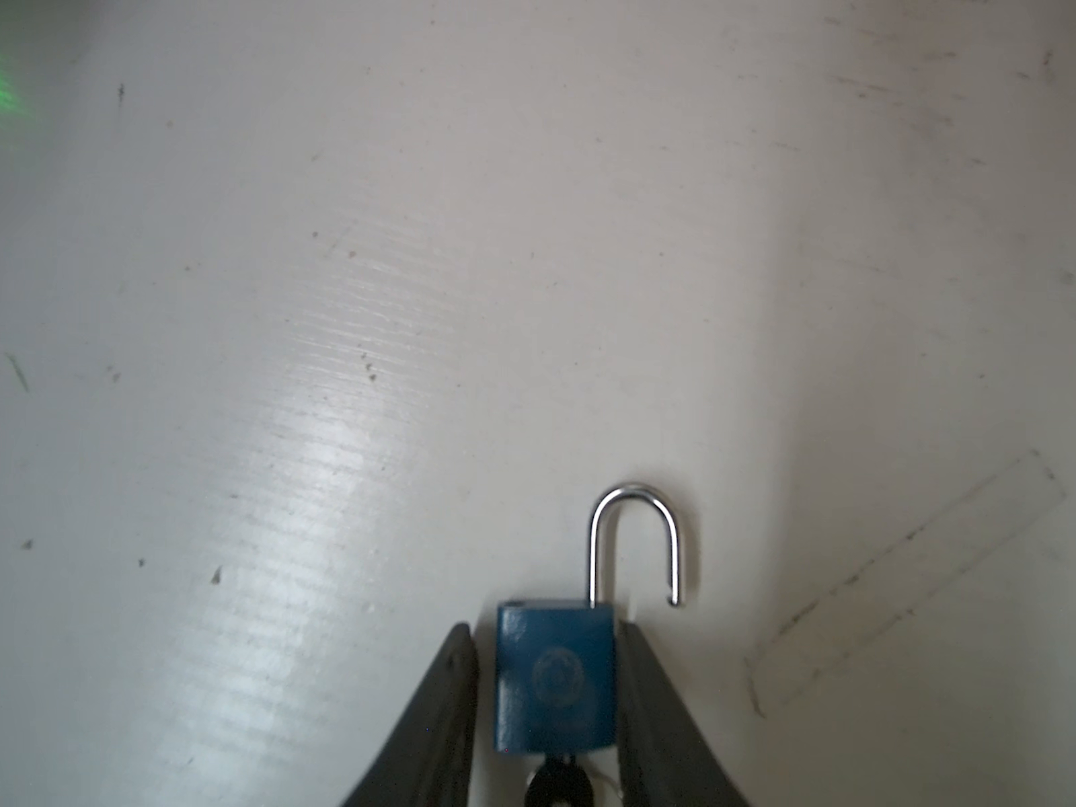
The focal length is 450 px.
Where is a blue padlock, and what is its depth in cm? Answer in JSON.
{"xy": [556, 678], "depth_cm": 8.9}
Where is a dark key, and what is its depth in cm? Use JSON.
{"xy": [559, 782], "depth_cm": 9.0}
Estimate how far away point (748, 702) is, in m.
0.098
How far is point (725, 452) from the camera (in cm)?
11.0
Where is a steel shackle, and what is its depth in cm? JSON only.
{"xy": [635, 539], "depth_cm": 10.5}
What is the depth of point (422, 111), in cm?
12.9
